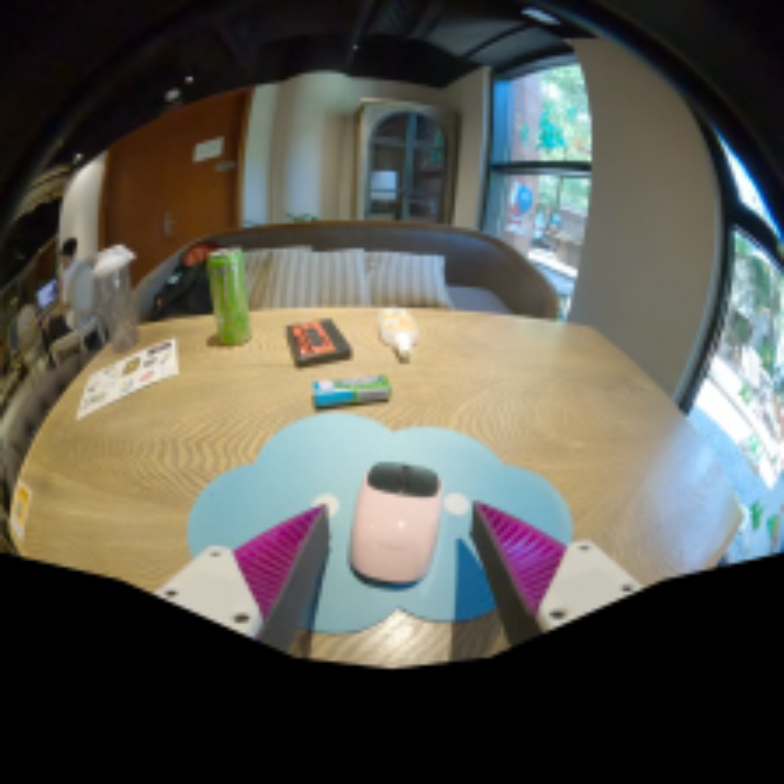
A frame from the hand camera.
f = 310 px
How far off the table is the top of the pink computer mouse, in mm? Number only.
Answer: 39
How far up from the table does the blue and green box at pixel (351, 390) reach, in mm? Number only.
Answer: 22
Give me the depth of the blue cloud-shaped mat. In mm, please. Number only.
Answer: 266
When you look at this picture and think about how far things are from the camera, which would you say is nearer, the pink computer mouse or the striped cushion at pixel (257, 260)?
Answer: pink computer mouse
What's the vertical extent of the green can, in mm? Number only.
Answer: 143
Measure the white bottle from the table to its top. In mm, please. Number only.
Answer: 24
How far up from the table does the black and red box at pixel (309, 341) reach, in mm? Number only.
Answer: 17
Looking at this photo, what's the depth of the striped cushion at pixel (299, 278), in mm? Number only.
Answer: 1122
